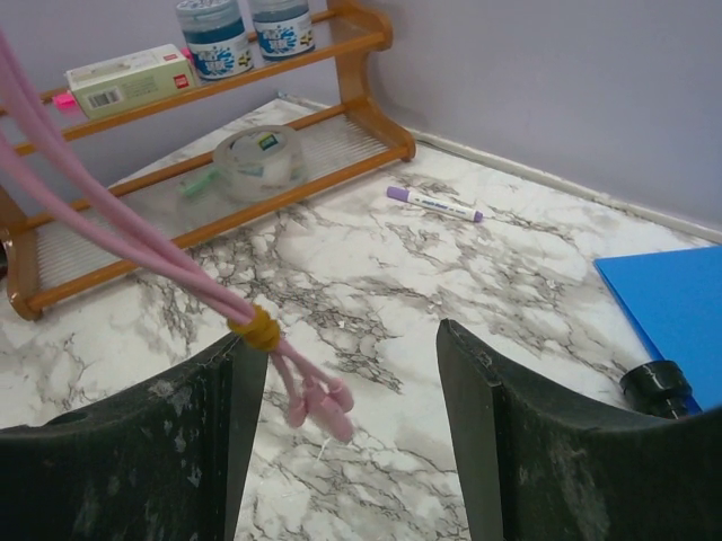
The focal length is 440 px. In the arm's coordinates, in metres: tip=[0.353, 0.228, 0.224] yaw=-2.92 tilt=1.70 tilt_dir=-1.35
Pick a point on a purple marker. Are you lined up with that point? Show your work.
Purple marker: at (420, 200)
Spot straight below the gripper: (385, 535)
Offset right in the picture ≈ 0.055 m
Offset up in the picture ≈ 0.357 m
Picture right, in the arm's axes = (cos(yaw), sin(yaw)) = (cos(-2.92), sin(-2.92)) = (-0.976, -0.220)
Picture up, in the arm's axes = (-sin(yaw), cos(yaw)) = (0.220, -0.976)
Move = offset right × picture right + offset up × picture up = 0.055 × (-0.976, -0.220) + 0.357 × (0.220, -0.976) = (0.025, -0.361) m
New position = tip + move = (0.353, 0.228) + (0.025, -0.361) = (0.378, -0.133) m
Length of the move = √(0.025² + (-0.361)²) = 0.362 m
Lined up (within 0.02 m)? 0.362 ≥ 0.02, so no
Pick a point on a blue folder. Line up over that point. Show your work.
Blue folder: at (668, 292)
Spot straight below the gripper: (385, 535)
Offset right in the picture ≈ 0.263 m
Offset up in the picture ≈ 0.184 m
Picture right, in the arm's axes = (cos(yaw), sin(yaw)) = (cos(-2.92), sin(-2.92)) = (-0.976, -0.220)
Picture up, in the arm's axes = (-sin(yaw), cos(yaw)) = (0.220, -0.976)
Move = offset right × picture right + offset up × picture up = 0.263 × (-0.976, -0.220) + 0.184 × (0.220, -0.976) = (-0.216, -0.237) m
New position = tip + move = (0.353, 0.228) + (-0.216, -0.237) = (0.137, -0.009) m
Length of the move = √((-0.216)² + (-0.237)²) = 0.321 m
Lined up to begin with (within 0.02 m)? 0.321 ≥ 0.02, so no
